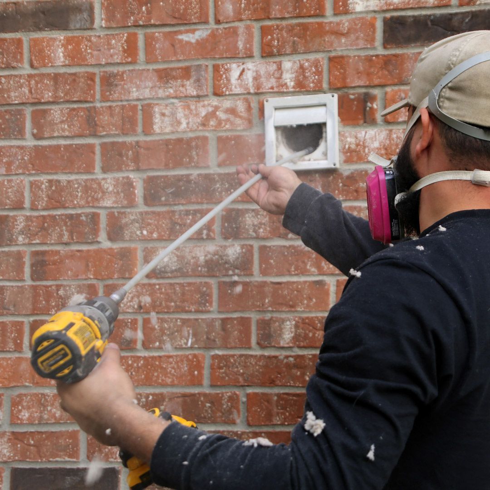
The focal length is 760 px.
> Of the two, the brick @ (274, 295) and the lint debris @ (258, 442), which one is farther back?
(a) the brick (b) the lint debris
a
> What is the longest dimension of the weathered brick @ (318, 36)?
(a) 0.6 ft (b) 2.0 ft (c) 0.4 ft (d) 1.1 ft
a
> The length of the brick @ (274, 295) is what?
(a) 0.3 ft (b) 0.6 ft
b
